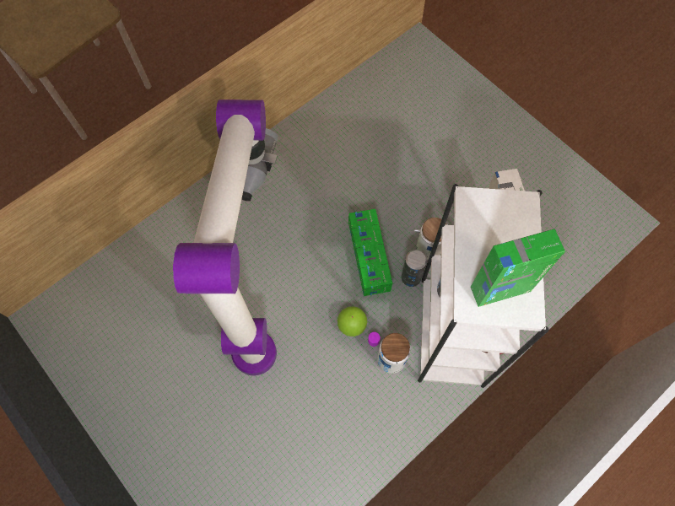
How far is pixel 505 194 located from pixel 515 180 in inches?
11.90

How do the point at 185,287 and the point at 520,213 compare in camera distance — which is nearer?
the point at 185,287

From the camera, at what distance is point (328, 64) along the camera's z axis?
178.2 cm

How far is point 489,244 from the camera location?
1106mm

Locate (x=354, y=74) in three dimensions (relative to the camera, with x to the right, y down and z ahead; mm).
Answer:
(53, -548, 1891)

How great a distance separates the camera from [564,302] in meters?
1.602

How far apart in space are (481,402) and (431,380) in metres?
0.896

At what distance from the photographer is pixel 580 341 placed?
240.7cm

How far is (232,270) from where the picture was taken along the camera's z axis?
0.994 metres

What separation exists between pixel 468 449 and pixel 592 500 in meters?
0.460

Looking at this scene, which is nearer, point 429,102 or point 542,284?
point 542,284

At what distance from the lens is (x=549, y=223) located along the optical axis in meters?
1.690

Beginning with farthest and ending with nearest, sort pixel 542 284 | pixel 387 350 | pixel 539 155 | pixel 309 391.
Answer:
pixel 539 155 → pixel 309 391 → pixel 387 350 → pixel 542 284

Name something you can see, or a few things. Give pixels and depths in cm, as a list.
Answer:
- can [413,267]: 150.2 cm
- jar [393,352]: 142.0 cm
- box [516,266]: 90.3 cm

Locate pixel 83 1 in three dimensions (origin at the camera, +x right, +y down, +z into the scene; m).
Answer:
(-1.034, -1.024, 2.504)

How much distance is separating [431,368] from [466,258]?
51.0cm

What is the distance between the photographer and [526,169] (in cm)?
175.5

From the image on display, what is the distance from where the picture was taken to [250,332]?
4.285ft
